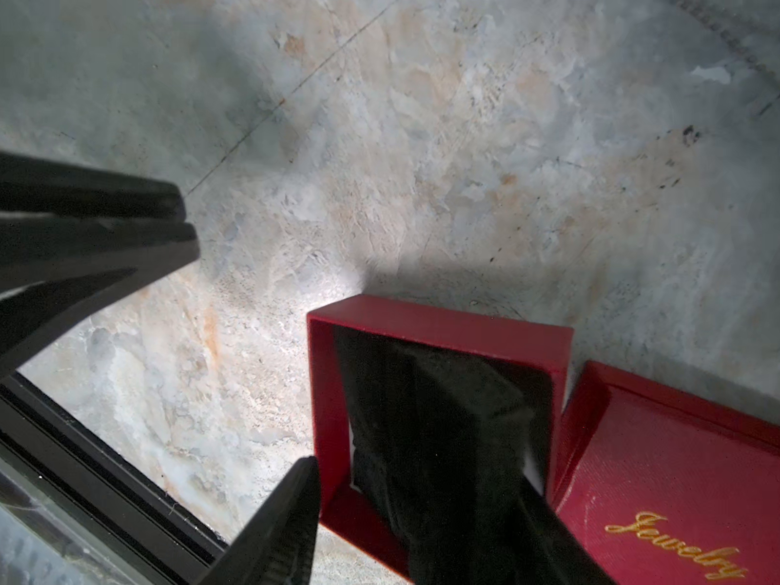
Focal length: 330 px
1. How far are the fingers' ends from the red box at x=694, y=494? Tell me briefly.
Looks like 3.9 inches.
